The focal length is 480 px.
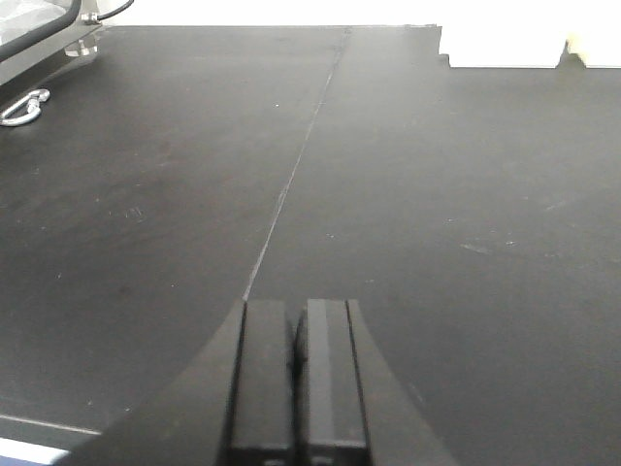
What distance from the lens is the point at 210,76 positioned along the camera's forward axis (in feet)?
2.151

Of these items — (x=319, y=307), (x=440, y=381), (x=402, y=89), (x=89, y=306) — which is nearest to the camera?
(x=319, y=307)

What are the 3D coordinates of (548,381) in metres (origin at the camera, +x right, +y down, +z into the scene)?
(0.128, 0.087, 0.248)

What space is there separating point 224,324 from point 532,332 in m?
0.231

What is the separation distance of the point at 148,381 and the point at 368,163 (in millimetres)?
265

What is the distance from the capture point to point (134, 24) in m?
0.913

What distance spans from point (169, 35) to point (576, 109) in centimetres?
65.2

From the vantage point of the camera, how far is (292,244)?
352 millimetres

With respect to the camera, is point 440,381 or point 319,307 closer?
point 319,307

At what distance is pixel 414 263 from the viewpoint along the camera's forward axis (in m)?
0.326

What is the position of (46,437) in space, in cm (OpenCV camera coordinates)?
(-12.9, 11.5, 24.5)

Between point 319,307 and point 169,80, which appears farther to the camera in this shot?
point 169,80

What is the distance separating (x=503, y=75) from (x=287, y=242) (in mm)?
390

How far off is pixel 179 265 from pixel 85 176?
0.175 metres

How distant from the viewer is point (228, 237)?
364mm

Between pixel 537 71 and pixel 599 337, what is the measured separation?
0.418 metres

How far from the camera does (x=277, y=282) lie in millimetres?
320

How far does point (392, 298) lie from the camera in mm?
301

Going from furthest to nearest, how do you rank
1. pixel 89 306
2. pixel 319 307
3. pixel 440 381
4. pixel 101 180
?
pixel 101 180 > pixel 89 306 > pixel 440 381 > pixel 319 307

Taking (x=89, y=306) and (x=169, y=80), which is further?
(x=169, y=80)

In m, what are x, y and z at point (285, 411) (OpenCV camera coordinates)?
(-0.002, 0.033, 0.080)

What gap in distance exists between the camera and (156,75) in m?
0.672

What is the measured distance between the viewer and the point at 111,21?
91.6 centimetres
